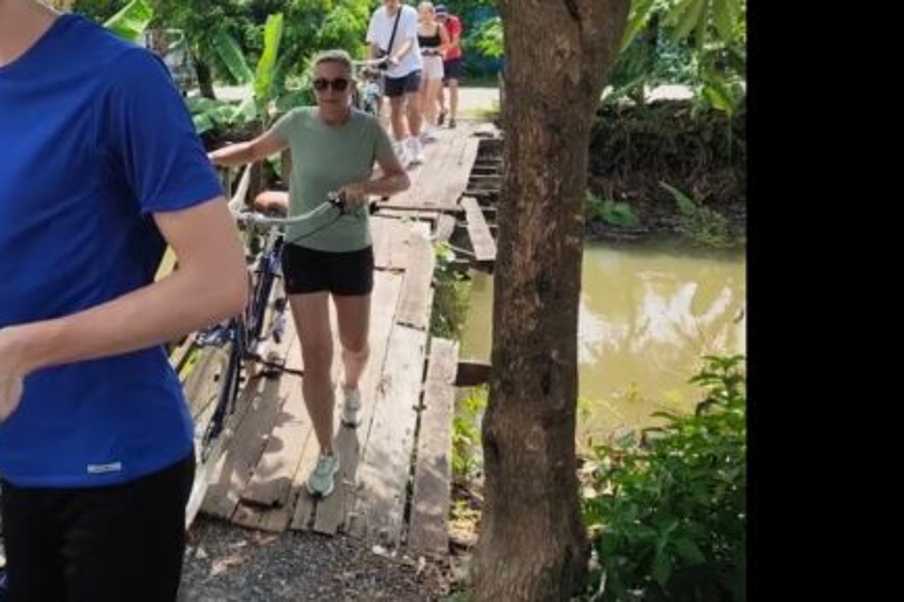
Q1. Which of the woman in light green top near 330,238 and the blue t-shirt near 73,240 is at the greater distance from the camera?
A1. My answer is the woman in light green top.

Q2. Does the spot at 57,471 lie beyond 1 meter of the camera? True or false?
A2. true

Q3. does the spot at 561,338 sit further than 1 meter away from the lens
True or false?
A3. true

